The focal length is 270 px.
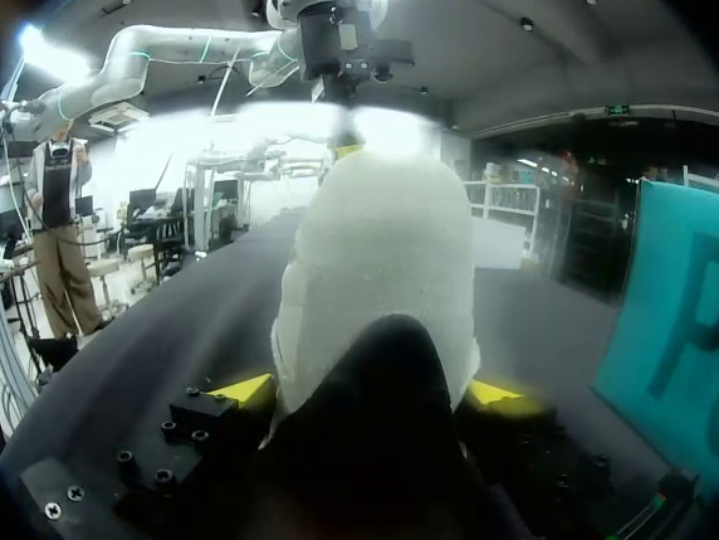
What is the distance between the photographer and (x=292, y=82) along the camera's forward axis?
366.1 centimetres

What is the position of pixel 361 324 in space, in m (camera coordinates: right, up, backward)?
(0.000, -0.015, -0.074)

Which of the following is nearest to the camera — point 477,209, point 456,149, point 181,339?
point 181,339

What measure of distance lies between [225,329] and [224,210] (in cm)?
405.9

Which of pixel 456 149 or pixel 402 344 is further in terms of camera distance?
pixel 456 149

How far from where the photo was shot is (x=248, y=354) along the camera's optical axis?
167 millimetres

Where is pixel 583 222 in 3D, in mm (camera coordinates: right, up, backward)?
(3126, 732, -2691)

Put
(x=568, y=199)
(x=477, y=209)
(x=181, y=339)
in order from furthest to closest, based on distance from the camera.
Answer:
(x=477, y=209) > (x=568, y=199) > (x=181, y=339)

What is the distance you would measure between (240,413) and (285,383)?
2.0cm

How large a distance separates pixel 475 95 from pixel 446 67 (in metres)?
0.84

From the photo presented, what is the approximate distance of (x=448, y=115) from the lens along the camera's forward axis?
445.8cm

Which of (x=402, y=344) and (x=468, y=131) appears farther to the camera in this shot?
(x=468, y=131)

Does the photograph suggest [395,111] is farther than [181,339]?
Yes

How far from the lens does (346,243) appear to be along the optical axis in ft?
0.24

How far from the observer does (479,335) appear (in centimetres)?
21.7

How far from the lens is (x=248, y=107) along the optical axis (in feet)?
11.85

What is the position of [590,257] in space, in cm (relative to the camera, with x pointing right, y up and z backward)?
(338.5, 24.9, -281.1)

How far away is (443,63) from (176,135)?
443.0cm

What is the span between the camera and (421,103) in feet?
14.07

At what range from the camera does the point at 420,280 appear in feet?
0.24

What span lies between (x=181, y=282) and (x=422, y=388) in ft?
1.15

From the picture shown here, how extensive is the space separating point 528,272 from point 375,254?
22.79 inches

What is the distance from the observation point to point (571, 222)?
271.3 cm
